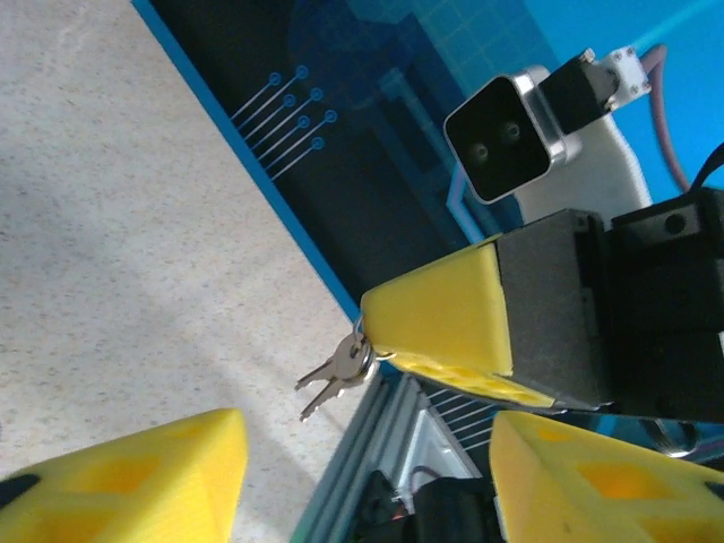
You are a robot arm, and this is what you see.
Compute the distance between the fingertips and the key at column 351, row 367.
Answer:
The gap between the jaw tips and the key at column 351, row 367 is about 3.4 cm.
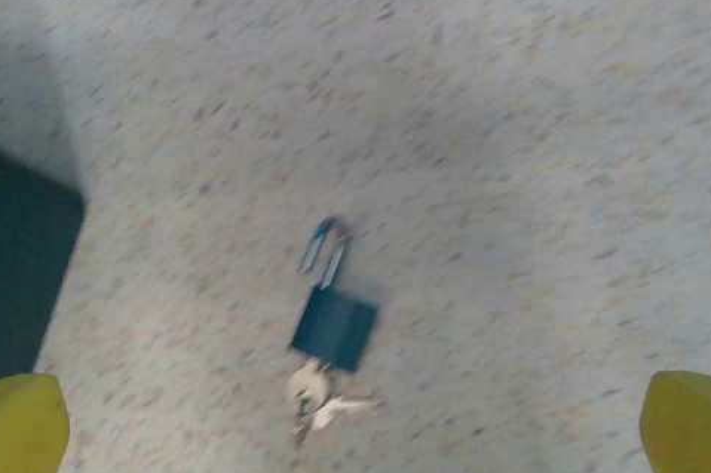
Compute the distance between the fingertips and the padlock at column 336, row 322.
Answer:
The gap between the jaw tips and the padlock at column 336, row 322 is about 10.7 cm.
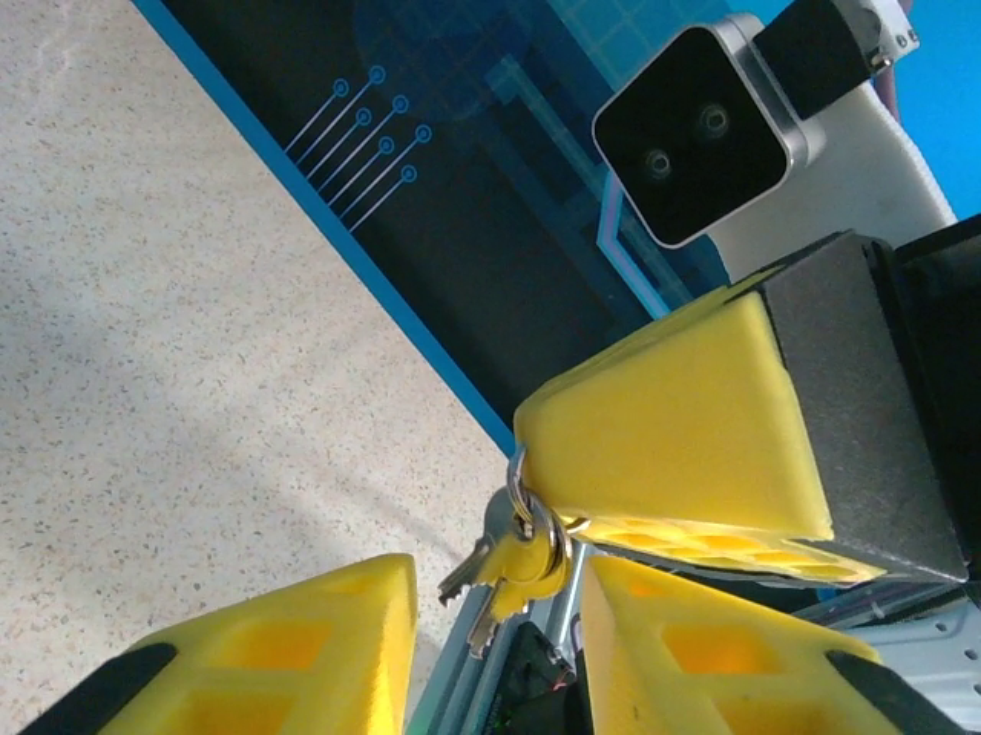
Compute the distance between the fingertips and the key at column 498, row 513.
Answer:
The gap between the jaw tips and the key at column 498, row 513 is about 1.1 cm.
